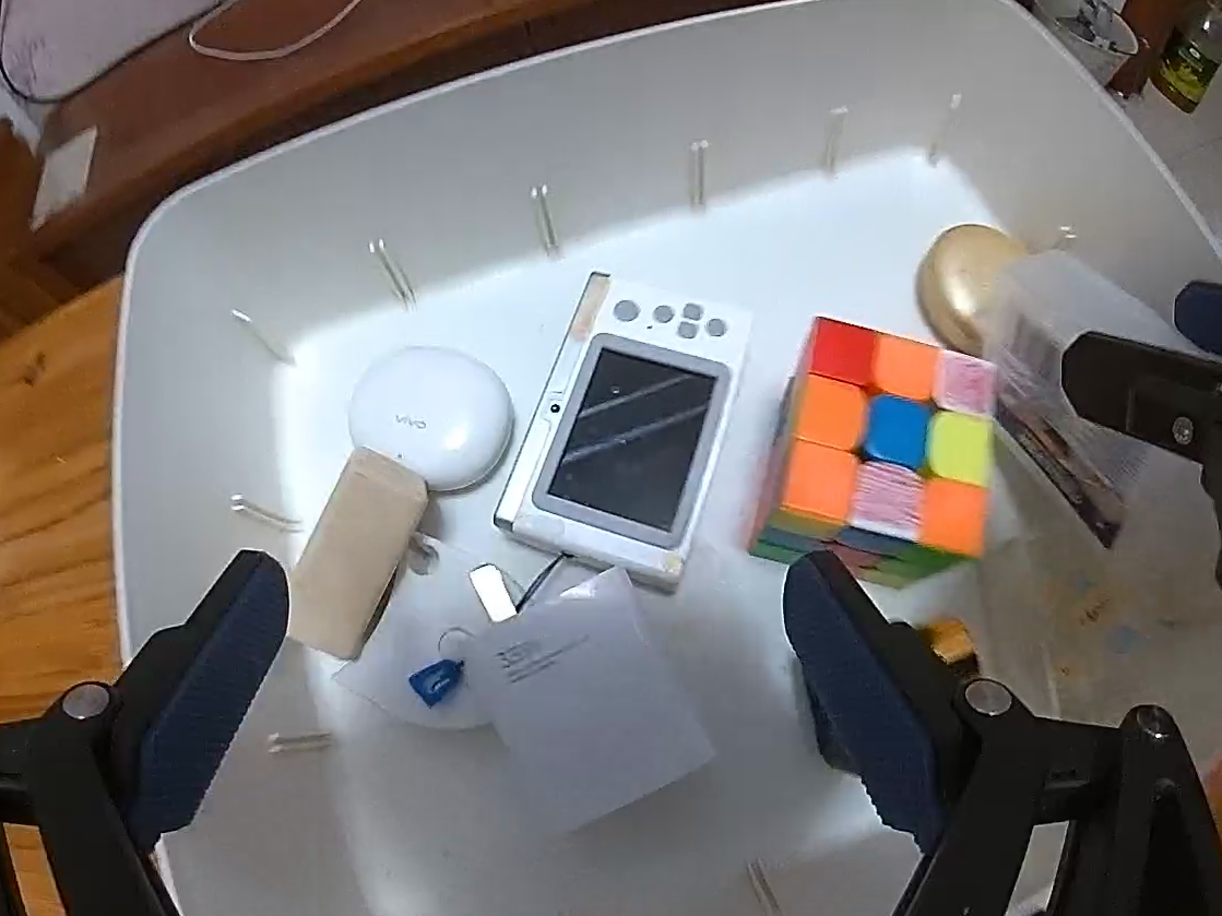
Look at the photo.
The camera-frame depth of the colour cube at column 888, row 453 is 143 mm.
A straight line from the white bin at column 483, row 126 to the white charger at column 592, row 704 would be 167 mm long.
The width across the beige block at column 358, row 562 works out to 26 mm.
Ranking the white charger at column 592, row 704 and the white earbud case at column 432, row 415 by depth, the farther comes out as the white earbud case.
